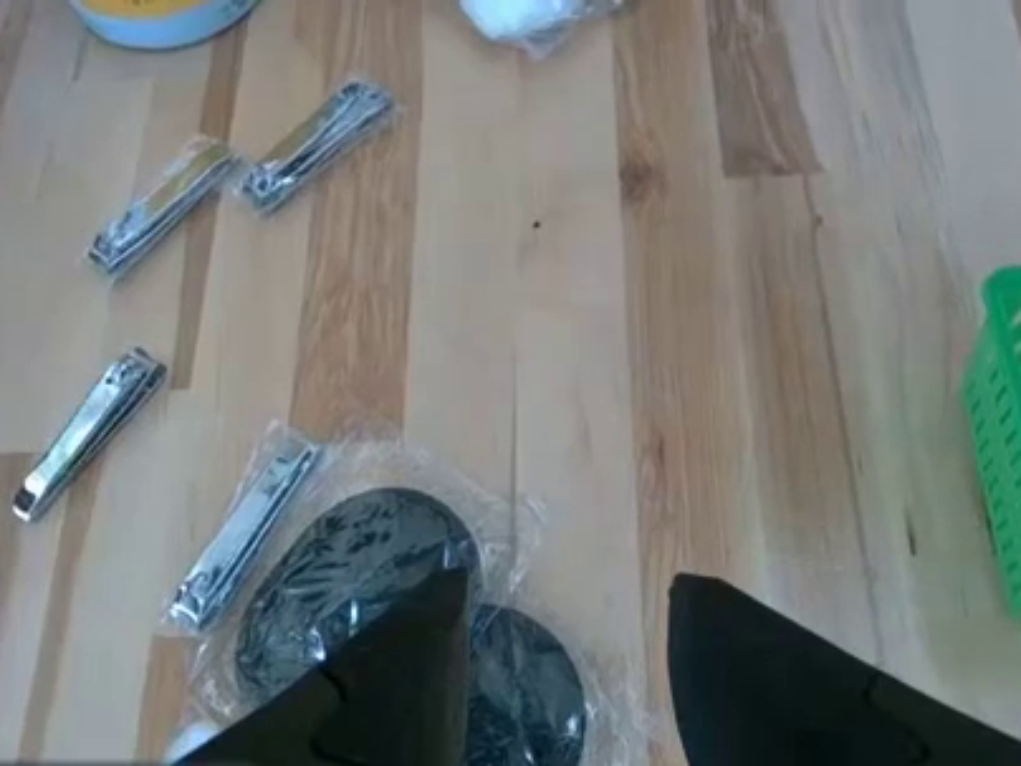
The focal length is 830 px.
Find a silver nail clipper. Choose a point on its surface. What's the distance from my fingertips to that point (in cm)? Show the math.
Where the fingertips would meet: pixel (572, 599), depth ≈ 10.9 cm
Silver nail clipper: pixel (132, 375), depth ≈ 32.7 cm
Ahead = object depth − fingertip depth = 32.7 − 10.9 = 21.8 cm
Right of the fingertips ≈ -15.4 cm
Down from the fingertips ≈ -5.2 cm
Distance = √(ahead² + right² + down²) = √(21.8² + (-15.4)² + (-5.2)²) = 27.2 cm
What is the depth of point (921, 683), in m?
0.267
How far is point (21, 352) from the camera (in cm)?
35.0
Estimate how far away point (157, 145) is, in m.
0.385
